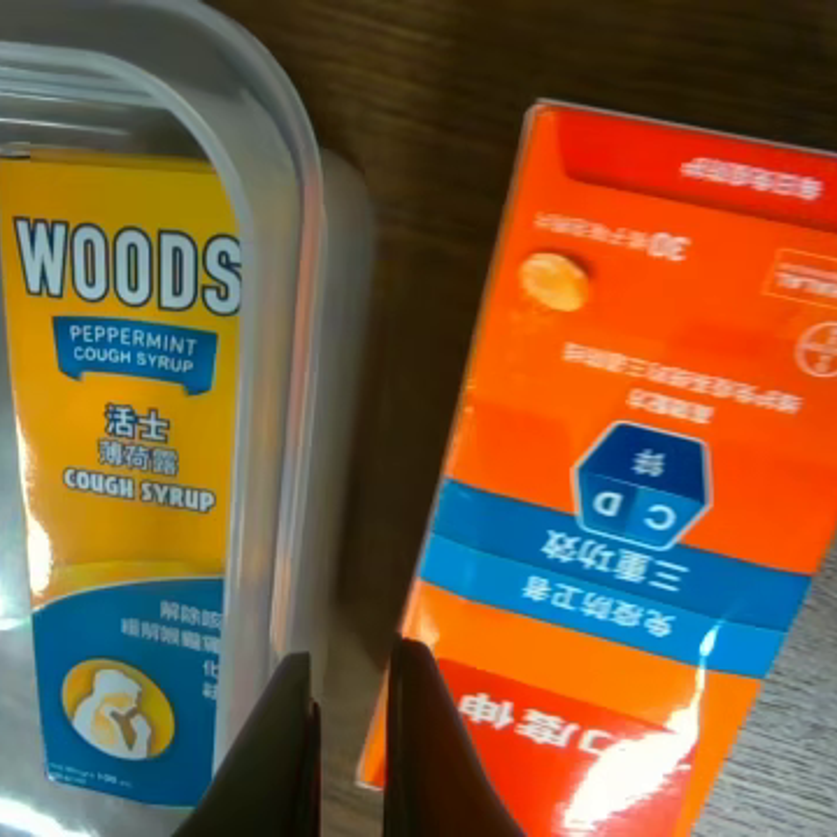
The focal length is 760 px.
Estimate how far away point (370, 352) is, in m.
0.175
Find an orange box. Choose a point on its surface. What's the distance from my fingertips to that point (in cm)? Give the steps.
Where the fingertips would meet: at (319, 693), depth: about 9.5 cm
Orange box: at (728, 268), depth: about 11.7 cm
Forward = object depth - fingertip depth = 11.7 - 9.5 = 2.2 cm
Right of the fingertips: about 6.4 cm
Down from the fingertips: about -5.8 cm
Total distance = sqrt(forward^2 + right^2 + down^2) = sqrt(2.2^2 + 6.4^2 + (-5.8)^2) = 8.9 cm
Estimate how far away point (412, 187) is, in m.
0.162
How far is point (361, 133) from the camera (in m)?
0.162
